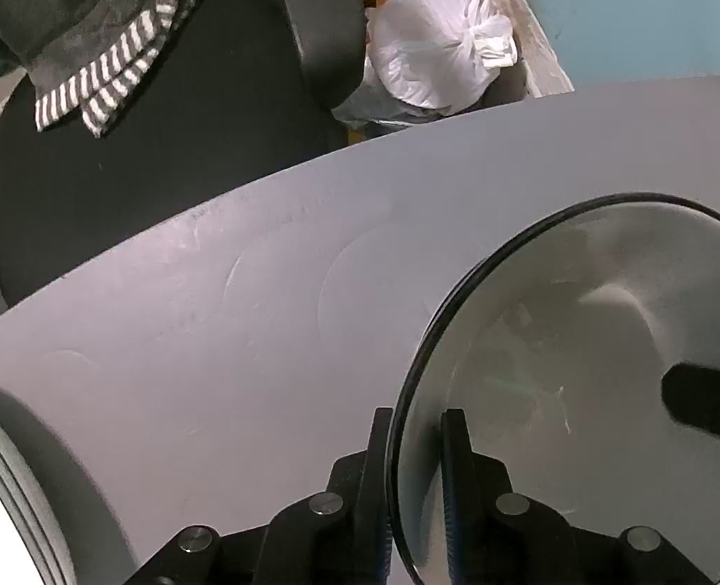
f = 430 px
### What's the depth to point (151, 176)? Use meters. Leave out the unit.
0.394

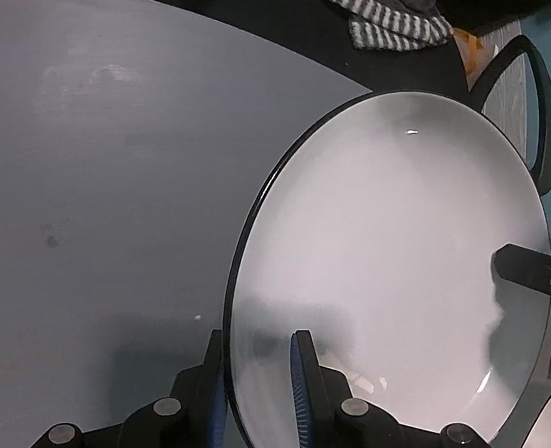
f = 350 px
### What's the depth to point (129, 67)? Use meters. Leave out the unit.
0.155

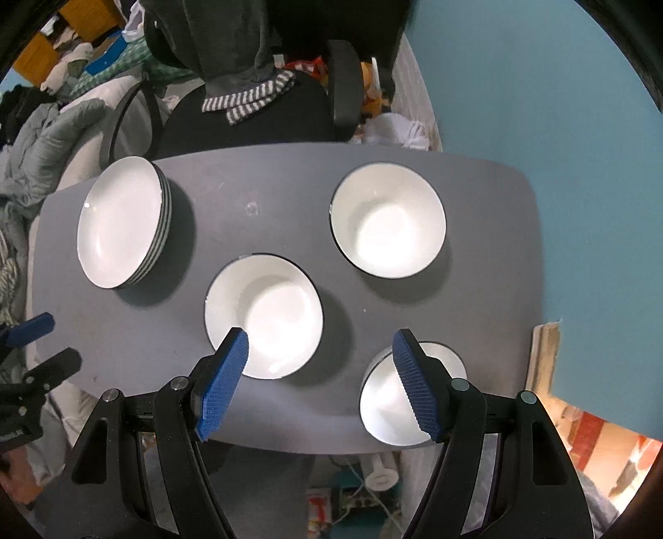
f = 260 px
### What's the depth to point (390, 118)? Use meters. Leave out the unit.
0.605

